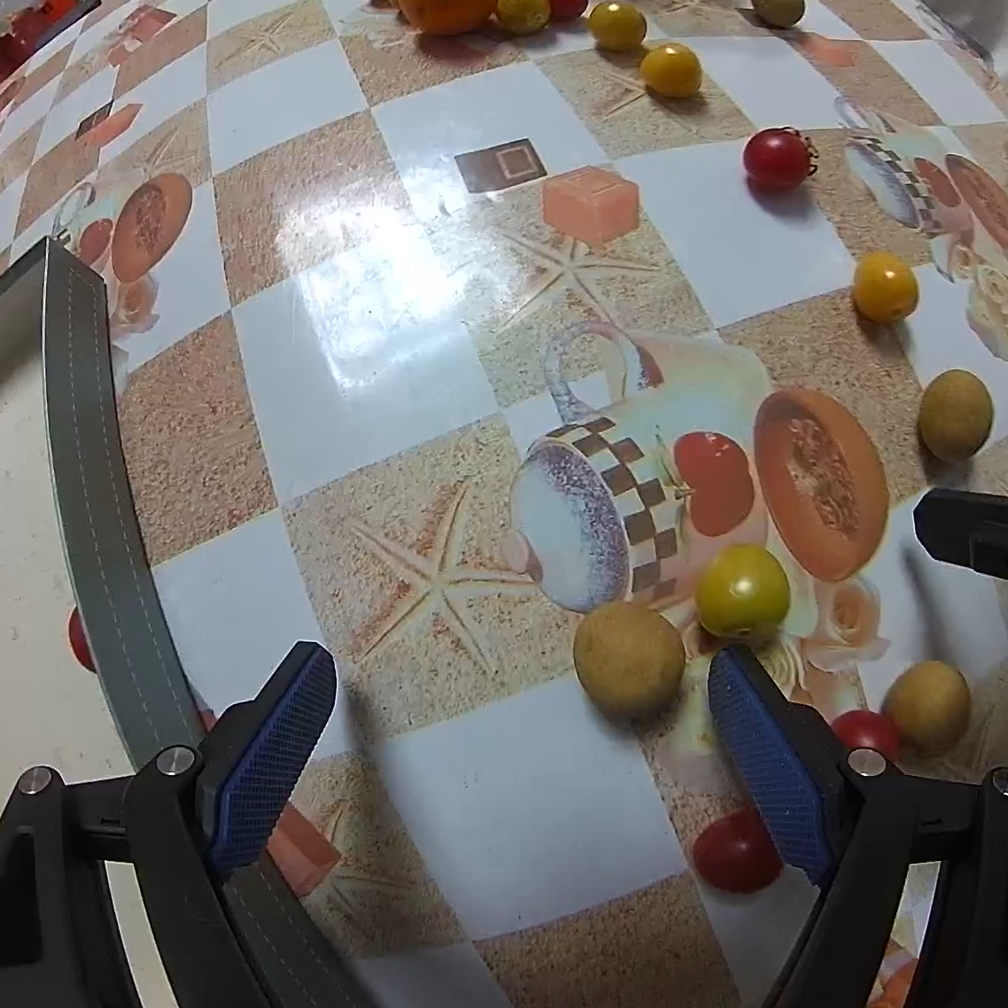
Compared with the grey tray near x=89, y=461, the yellow-green tomato near x=740, y=591 sits to the right in the photo.
Carrying the grey tray near x=89, y=461 to the brown fruit near x=630, y=659 means a horizontal move to the right in the frame.
Sliding the brown fruit near x=630, y=659 over to the grey tray near x=89, y=461 would move it in the image in this vertical direction: up.
